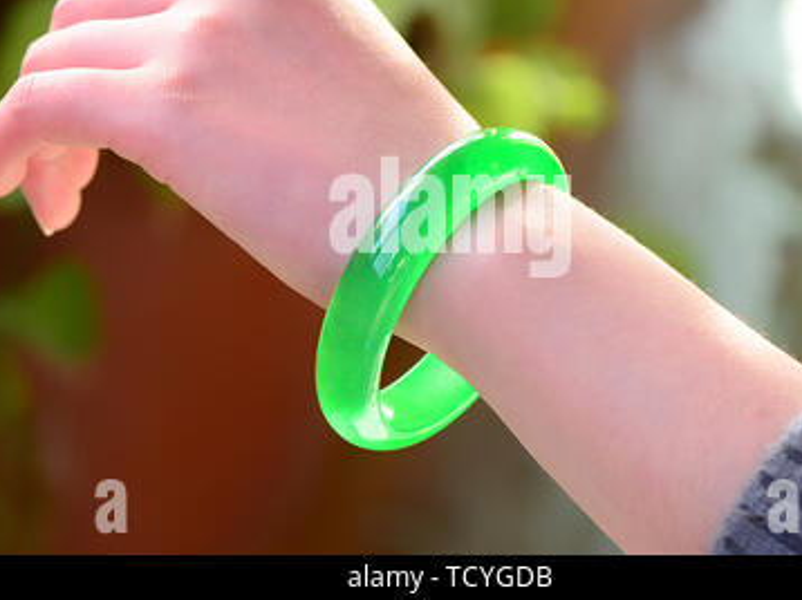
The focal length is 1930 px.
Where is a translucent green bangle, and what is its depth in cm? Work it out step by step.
Pixel: (397, 283)
Opposite edges: (346, 437), (489, 128)
Apparent span = sqrt((489 - 346)**2 + (437 - 128)**2) = 340 px
Actual span ~ 7.1 cm
Depth = focal length * actual span / apparent span = 1930 * 7.1 / 340 = 40.3 cm
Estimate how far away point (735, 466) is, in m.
0.375
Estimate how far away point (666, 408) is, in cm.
37.8
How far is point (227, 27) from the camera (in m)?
0.435
